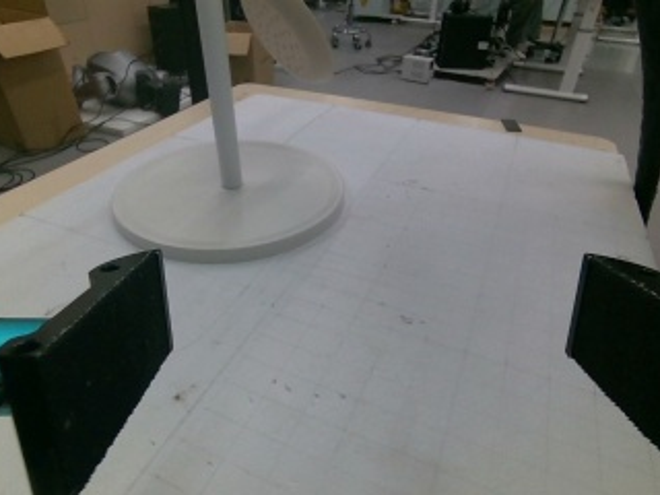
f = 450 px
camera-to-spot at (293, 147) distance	49 centimetres
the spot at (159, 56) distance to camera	284 centimetres
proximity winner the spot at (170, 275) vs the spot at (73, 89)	The spot at (170, 275)
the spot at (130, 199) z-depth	39 centimetres
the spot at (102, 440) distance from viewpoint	7 centimetres
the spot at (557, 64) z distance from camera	341 centimetres
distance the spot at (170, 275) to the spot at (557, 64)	387 centimetres
